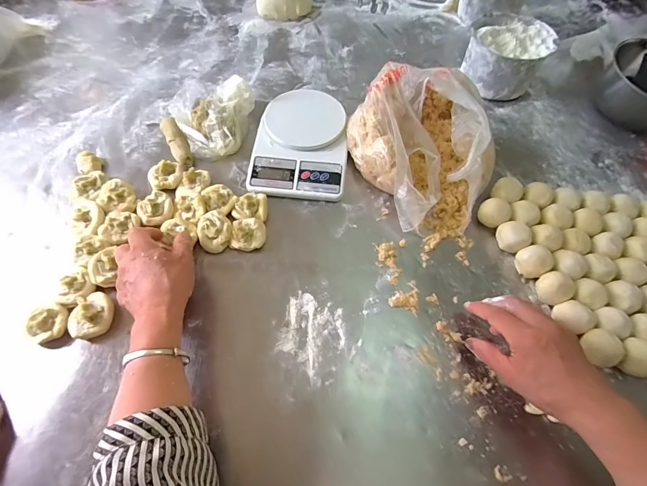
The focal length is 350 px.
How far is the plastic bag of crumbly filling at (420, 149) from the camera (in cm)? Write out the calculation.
Edge pixels: (420, 68), (420, 235)
Actual span ~ 25.5 cm
Span in the image = 235 - 68 = 167 px
Distance = focal length * actual span / span in the image = 350 * 25.5 / 167 = 53.4 cm
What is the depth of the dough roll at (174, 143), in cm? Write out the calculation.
Edge pixels: (165, 117), (188, 168)
Actual span ~ 9.3 cm
Span in the image = sqrt((188 - 165)**2 + (168 - 117)**2) = 56 px
Distance = focal length * actual span / span in the image = 350 * 9.3 / 56 = 58.1 cm
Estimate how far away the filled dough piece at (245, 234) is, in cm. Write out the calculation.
Edge pixels: (231, 234), (266, 234)
Actual span ~ 5.0 cm
Span in the image = 266 - 231 = 35 px
Distance = focal length * actual span / span in the image = 350 * 5.0 / 35 = 50.0 cm
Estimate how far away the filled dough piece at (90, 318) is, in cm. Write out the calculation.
Edge pixels: (91, 293), (91, 338)
Actual span ~ 5.6 cm
Span in the image = 338 - 293 = 45 px
Distance = focal length * actual span / span in the image = 350 * 5.6 / 45 = 43.6 cm
